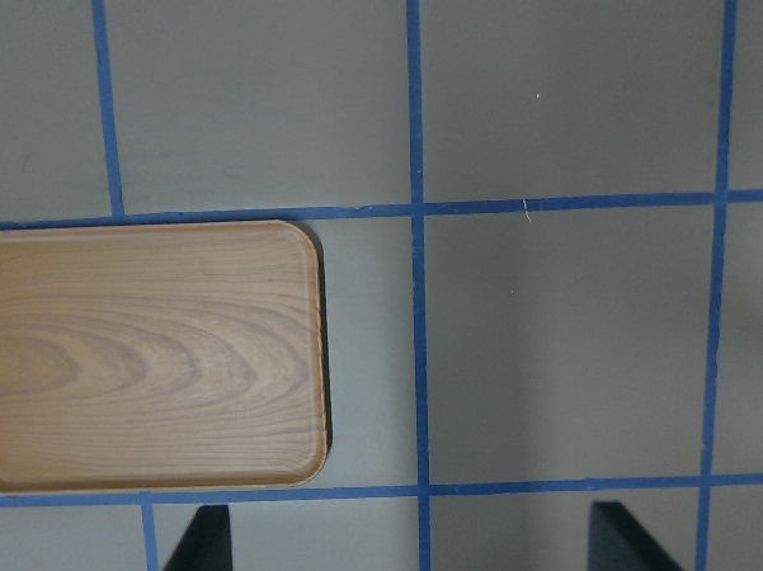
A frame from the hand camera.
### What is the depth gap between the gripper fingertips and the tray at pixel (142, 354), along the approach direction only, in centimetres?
33.5 centimetres

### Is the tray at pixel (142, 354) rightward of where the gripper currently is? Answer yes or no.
No

